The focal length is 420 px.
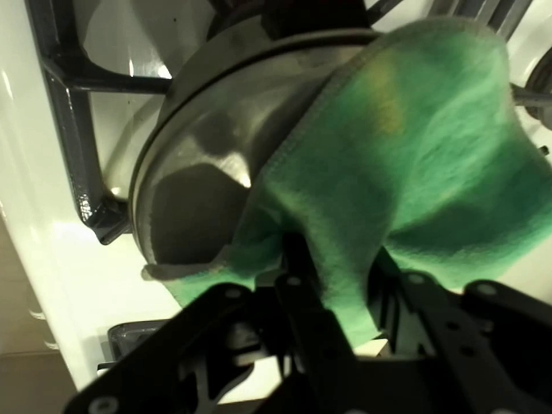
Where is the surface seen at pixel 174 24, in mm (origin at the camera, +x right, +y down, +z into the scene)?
(-56, -101, 233)

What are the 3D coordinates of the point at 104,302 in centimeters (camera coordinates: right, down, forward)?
(-15.4, 8.6, 37.2)

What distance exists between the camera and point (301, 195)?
0.453ft

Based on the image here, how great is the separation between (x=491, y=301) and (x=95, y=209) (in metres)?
0.246

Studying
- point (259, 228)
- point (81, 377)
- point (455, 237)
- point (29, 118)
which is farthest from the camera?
point (81, 377)

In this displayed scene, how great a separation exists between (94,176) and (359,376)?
0.772ft

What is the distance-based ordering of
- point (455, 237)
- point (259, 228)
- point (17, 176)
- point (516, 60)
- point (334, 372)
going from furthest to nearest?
point (516, 60) → point (17, 176) → point (455, 237) → point (259, 228) → point (334, 372)

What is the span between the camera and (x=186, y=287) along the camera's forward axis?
0.163 m

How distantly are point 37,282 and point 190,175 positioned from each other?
25.8cm

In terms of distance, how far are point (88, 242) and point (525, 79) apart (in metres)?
0.337

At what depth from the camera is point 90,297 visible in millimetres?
363

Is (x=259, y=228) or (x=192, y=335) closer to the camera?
(x=192, y=335)

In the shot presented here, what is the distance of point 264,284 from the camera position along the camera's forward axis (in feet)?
0.450

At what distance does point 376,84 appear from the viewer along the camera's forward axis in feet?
0.411

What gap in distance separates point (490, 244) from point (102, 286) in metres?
0.302

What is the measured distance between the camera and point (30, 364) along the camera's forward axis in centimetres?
207.4

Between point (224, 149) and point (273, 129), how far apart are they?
0.061ft

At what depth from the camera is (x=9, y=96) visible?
8.59 inches

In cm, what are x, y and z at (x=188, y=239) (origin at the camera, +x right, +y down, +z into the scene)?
(-3.4, 1.3, 16.2)

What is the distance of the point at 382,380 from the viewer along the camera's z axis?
0.087 metres

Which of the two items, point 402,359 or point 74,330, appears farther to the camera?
point 74,330

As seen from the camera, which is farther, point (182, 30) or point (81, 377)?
point (81, 377)

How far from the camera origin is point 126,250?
0.327m
